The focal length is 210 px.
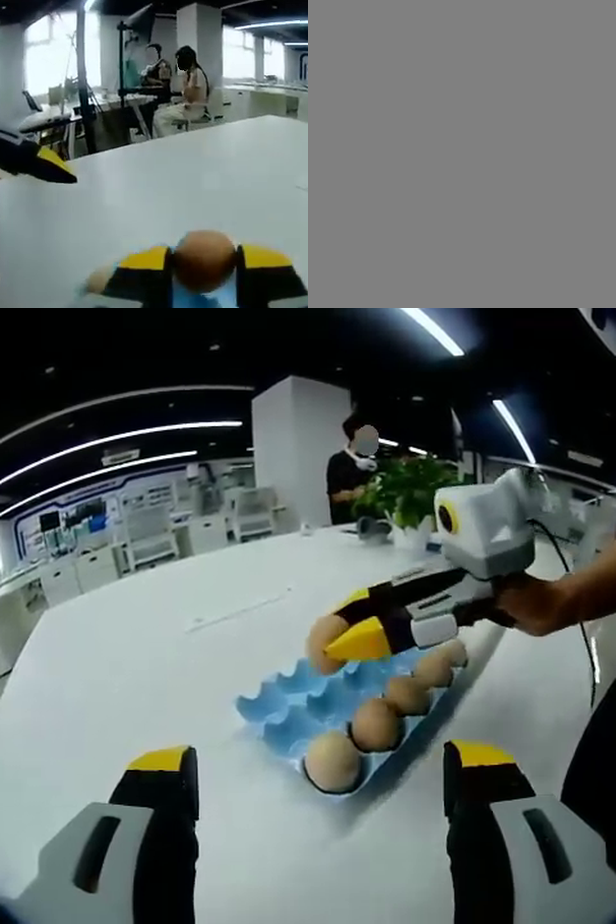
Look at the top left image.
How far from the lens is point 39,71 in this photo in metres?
3.540

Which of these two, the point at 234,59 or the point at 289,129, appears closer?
the point at 289,129

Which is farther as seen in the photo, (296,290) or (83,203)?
(83,203)

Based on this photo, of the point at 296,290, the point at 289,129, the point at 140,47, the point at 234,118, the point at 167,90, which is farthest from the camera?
the point at 234,118

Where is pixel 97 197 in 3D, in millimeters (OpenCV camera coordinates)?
(-104, 77, 370)

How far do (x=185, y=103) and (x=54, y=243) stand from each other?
2.069 meters

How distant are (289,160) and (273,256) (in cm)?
43.1

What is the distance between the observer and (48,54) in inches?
138.23

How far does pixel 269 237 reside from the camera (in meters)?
0.225

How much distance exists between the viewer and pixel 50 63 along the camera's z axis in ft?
11.727

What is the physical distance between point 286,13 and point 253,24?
3.470 feet

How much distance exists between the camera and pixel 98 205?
345 mm

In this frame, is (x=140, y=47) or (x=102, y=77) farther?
(x=102, y=77)

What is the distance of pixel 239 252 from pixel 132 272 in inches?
2.32

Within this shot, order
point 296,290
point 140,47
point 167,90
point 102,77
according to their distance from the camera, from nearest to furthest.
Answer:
point 296,290, point 140,47, point 167,90, point 102,77

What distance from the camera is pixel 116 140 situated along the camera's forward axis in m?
2.133

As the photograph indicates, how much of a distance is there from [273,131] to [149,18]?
4.366 ft

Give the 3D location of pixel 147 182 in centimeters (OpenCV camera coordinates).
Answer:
(-1.3, 5.4, 40.8)

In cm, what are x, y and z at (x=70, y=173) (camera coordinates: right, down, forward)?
(-8.1, 1.9, 19.5)

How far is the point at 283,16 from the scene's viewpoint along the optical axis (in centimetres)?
349.4

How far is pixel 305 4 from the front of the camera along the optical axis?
2601 mm

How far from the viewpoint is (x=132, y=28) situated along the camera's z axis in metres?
1.612

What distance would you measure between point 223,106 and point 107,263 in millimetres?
3492
